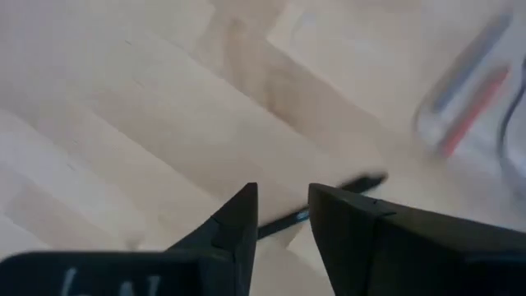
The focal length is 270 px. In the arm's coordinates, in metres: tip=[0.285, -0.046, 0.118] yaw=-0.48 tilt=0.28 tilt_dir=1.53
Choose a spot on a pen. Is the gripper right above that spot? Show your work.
Pen: pixel (362, 183)
Where the gripper would land: (294, 152)
Gap right in the image: about 0.059 m
Gap up in the image: about -0.027 m
Image right, in the arm's axes = (cos(yaw), sin(yaw)) = (cos(-0.48), sin(-0.48)) = (0.887, -0.462)
Image up, in the arm's axes = (-sin(yaw), cos(yaw)) = (0.462, 0.887)
Move = gap right * image right + gap up * image up = 0.059 * (0.887, -0.462) + (-0.027) * (0.462, 0.887) = (0.040, -0.051) m
New position = tip + move = (0.285, -0.046) + (0.040, -0.051) = (0.325, -0.097) m
Length of the move = sqrt(0.040^2 + (-0.051)^2) = 0.065 m
Lined up (within 0.02 m)? 0.065 >= 0.02, so no
